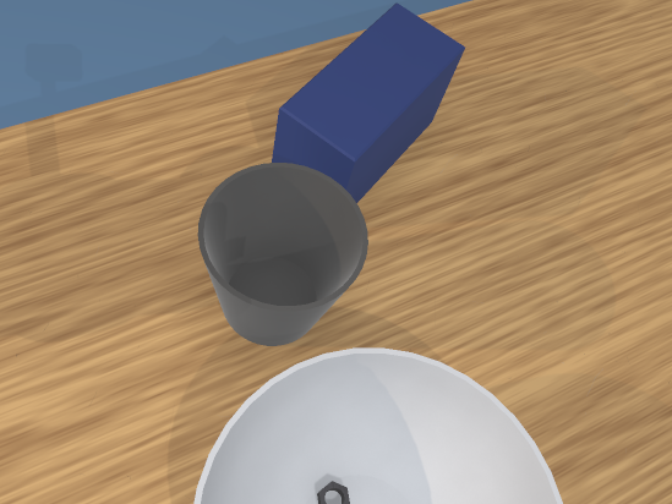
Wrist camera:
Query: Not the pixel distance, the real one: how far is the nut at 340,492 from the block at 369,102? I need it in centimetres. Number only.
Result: 23.0
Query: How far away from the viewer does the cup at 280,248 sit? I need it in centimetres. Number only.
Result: 44.2
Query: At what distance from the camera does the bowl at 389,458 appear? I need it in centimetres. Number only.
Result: 39.7
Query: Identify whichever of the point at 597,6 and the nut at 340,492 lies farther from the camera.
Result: point at 597,6
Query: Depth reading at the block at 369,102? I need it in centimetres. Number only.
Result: 42.3
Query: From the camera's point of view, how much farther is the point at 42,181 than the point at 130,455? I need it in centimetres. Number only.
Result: 7.1
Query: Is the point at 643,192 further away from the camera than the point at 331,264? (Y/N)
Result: Y
